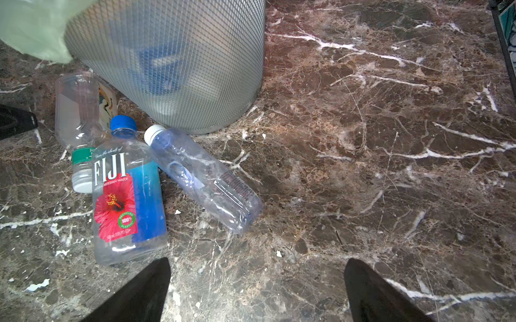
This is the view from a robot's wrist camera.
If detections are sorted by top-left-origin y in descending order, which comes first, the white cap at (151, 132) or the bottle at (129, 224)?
the bottle
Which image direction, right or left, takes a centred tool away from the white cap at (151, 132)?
right
